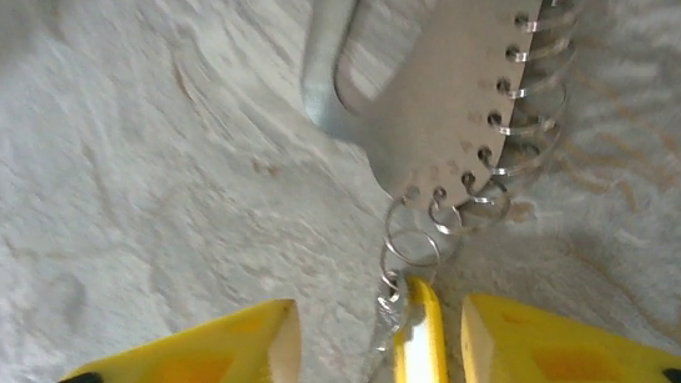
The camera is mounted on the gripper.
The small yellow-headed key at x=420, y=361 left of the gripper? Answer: No.
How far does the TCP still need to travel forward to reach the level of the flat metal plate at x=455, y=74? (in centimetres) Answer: 7.7 centimetres in the pointing direction.
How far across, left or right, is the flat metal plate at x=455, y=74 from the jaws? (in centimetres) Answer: Just about 2.4 centimetres to the right.
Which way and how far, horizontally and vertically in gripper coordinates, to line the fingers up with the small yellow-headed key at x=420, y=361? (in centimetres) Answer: Go 1.1 centimetres to the right and 4.1 centimetres down.
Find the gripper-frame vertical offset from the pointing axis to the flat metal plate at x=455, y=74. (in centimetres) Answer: The TCP, moving up or down in gripper coordinates to center on the flat metal plate at x=455, y=74, needs to go 2.4 centimetres up.
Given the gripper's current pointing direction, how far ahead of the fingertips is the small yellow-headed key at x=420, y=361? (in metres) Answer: Close to 0.025 metres.
